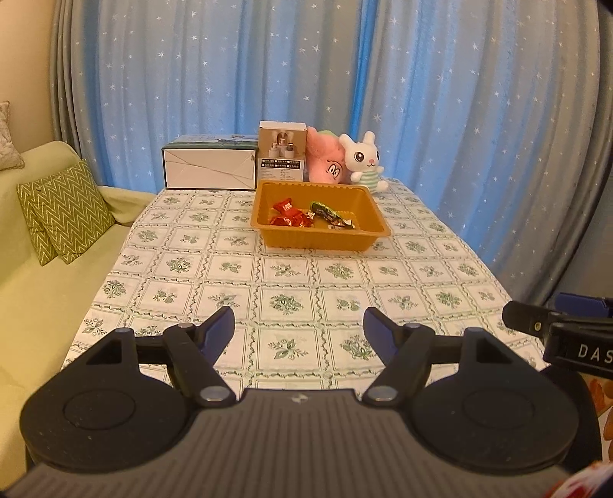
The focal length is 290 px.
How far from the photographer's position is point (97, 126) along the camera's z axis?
1112 mm

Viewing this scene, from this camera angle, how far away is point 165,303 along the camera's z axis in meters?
0.421

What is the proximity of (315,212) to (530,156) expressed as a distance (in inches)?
39.74

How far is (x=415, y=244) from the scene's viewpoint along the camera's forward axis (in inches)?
24.90

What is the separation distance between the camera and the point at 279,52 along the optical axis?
0.866 m

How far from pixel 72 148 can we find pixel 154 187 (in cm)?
59.8

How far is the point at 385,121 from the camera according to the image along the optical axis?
90.9 cm

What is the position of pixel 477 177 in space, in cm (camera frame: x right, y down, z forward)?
(69.8, -25.5, 94.8)

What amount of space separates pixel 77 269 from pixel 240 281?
0.913m

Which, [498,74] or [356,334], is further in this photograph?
[498,74]

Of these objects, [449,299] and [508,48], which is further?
[508,48]

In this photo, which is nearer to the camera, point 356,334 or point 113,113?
point 356,334

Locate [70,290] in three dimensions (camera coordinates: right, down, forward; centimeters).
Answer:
(-87.0, 18.4, 81.9)

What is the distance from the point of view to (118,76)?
977mm

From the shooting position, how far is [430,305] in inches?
18.34

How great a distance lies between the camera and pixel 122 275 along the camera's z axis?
17.96 inches

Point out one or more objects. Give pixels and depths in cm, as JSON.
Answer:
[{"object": "snacks", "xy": [291, 217], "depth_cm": 62.3}, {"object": "orange tray", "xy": [322, 239], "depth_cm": 56.0}, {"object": "table", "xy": [291, 303], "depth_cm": 45.7}]

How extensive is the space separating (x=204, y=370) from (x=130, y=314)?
0.409 metres
